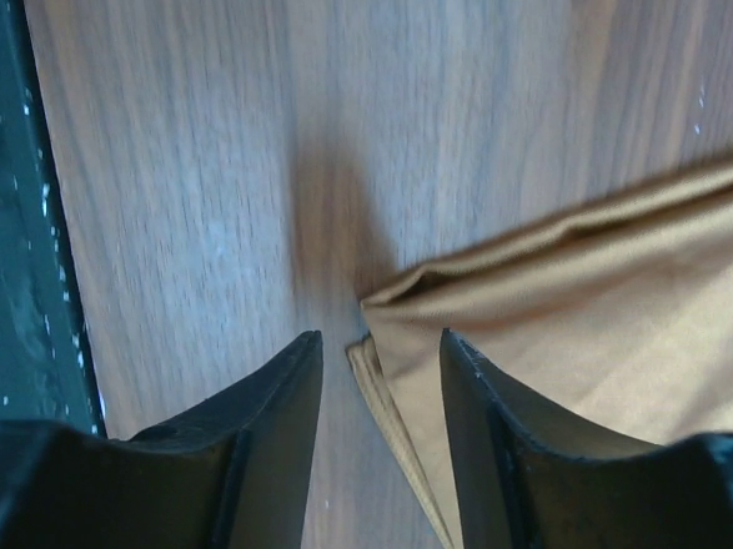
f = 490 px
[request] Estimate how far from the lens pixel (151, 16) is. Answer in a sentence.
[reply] It's roughly 15.9 centimeters from the lens.
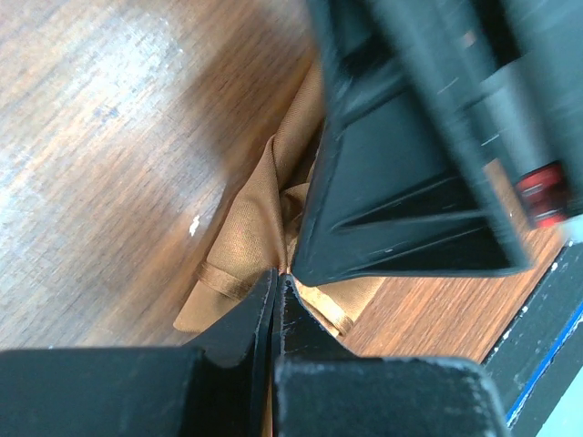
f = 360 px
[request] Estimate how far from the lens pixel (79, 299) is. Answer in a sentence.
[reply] It's roughly 14.0 centimeters from the lens.
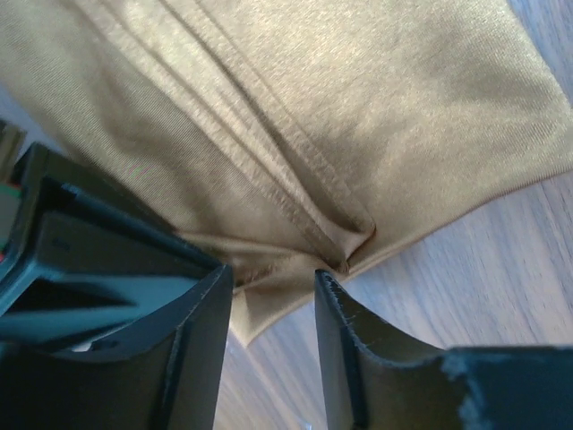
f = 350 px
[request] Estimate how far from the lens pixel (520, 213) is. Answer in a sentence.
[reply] It's roughly 13.0 centimeters from the lens.
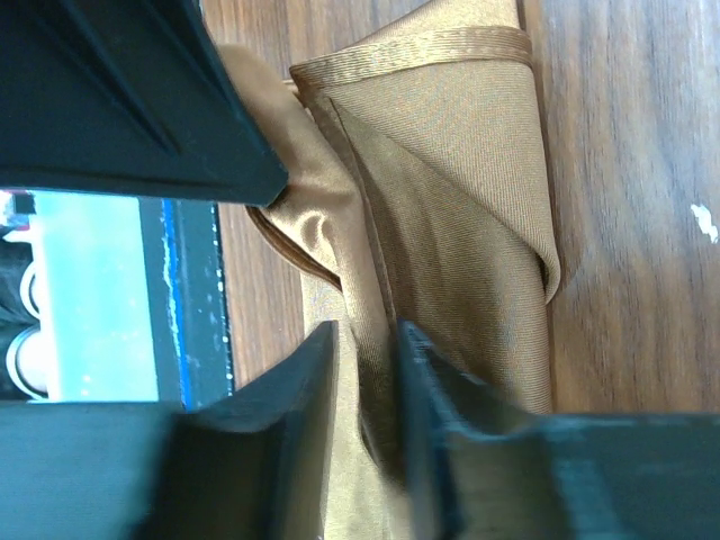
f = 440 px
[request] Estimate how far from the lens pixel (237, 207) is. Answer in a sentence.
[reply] It's roughly 24.1 centimeters from the lens.
